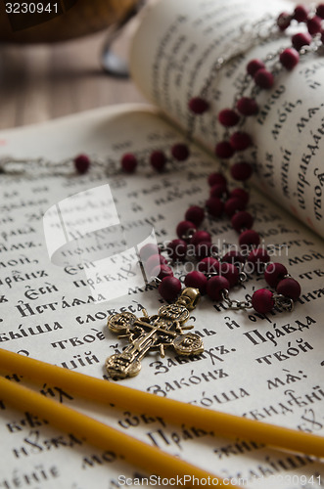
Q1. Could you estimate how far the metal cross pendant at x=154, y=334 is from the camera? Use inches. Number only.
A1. 10.8

